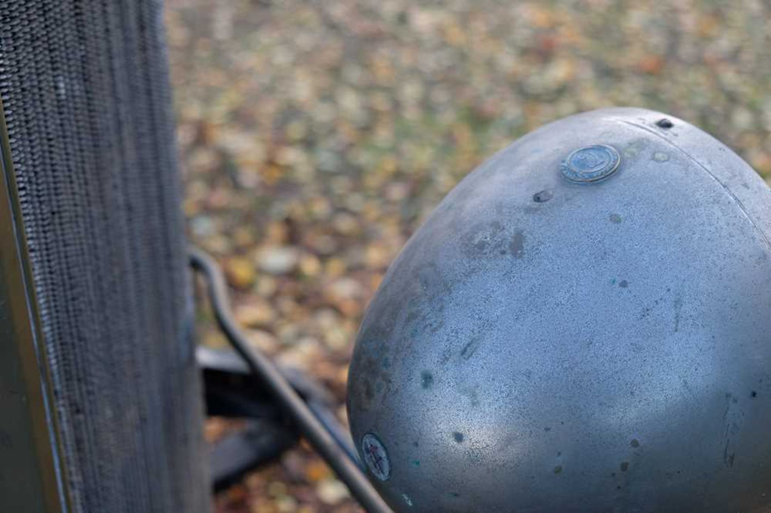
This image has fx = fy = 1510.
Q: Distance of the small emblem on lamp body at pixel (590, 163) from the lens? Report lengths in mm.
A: ~698 mm
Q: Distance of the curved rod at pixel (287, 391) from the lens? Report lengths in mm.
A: ~962 mm
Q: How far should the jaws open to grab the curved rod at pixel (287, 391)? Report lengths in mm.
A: ~12 mm
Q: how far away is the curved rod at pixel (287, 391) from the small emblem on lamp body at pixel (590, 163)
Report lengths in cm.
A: ~33.3 cm
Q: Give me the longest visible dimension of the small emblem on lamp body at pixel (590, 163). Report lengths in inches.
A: ~1.1 in
